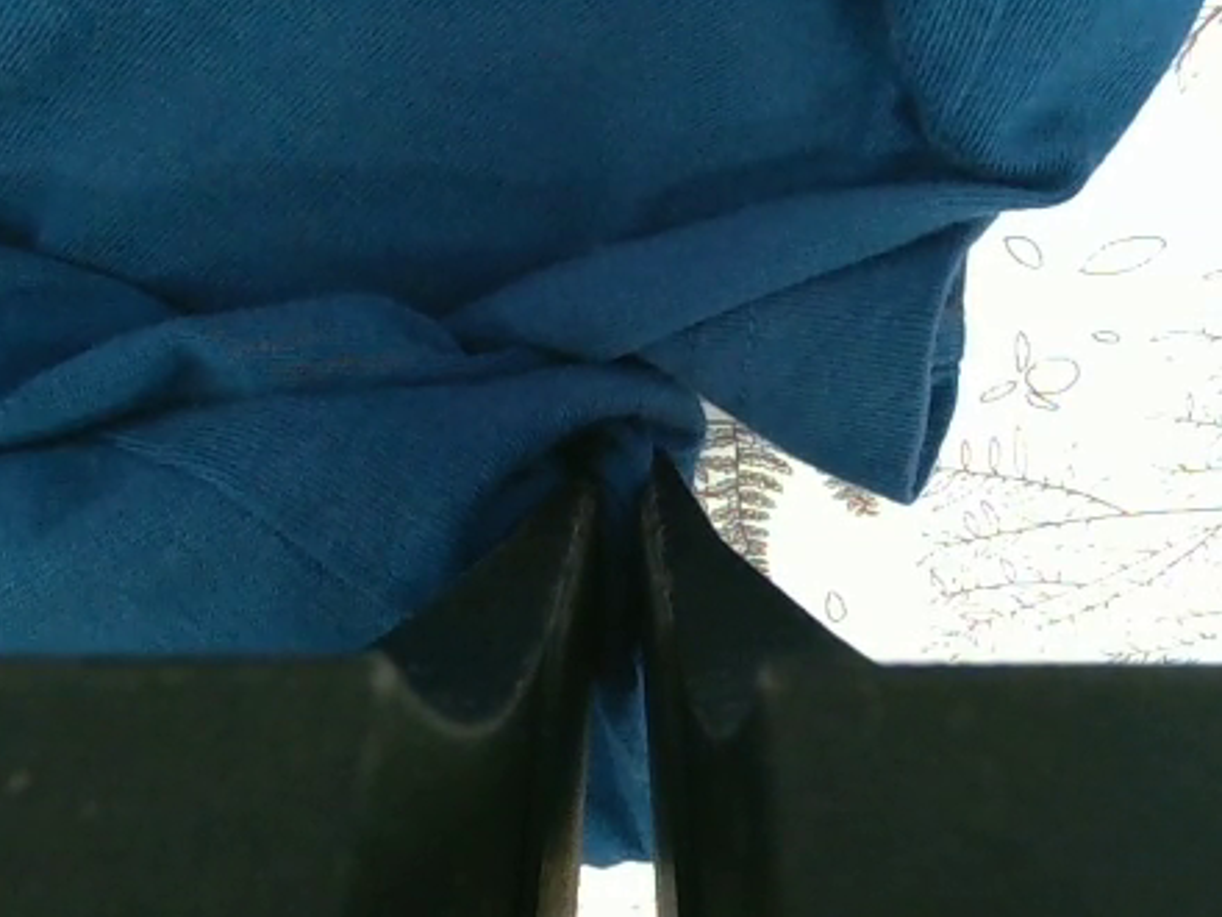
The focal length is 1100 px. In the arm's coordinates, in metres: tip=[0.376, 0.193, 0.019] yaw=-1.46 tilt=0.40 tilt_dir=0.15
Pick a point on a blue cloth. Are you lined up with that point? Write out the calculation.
Blue cloth: pixel (315, 84)
Where the gripper would land: (618, 472)
Gap right in the picture ~ -0.034 m
Gap up in the picture ~ 0.054 m
Picture right, in the arm's axes = (cos(yaw), sin(yaw)) = (cos(-1.46), sin(-1.46)) = (0.111, -0.994)
Picture up, in the arm's axes = (-sin(yaw), cos(yaw)) = (0.994, 0.111)
Move = gap right * picture right + gap up * picture up = -0.034 * (0.111, -0.994) + 0.054 * (0.994, 0.111) = (0.050, 0.040) m
Target = tip + move = (0.376, 0.193) + (0.050, 0.040) = (0.426, 0.233) m
Length of the move = sqrt(0.050**2 + 0.040**2) = 0.064 m
Lined up (within 0.02 m)? 0.064 >= 0.02, so no
